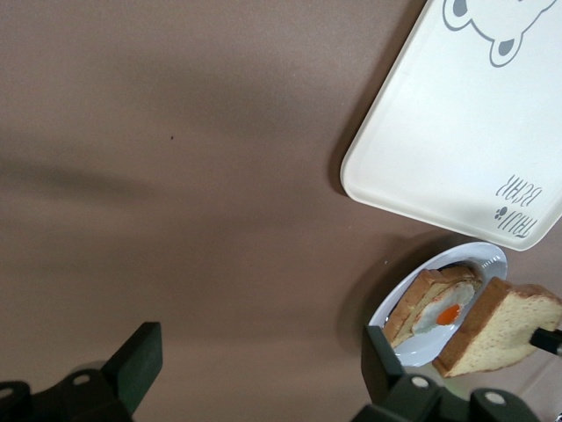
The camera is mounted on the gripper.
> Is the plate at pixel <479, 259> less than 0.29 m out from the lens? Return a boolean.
False
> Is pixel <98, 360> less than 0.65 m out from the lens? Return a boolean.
True
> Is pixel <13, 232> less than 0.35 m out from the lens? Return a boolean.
True
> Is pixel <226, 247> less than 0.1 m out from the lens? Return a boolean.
False
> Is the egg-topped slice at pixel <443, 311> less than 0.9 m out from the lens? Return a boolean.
True
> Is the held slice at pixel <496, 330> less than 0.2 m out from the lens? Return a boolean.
False
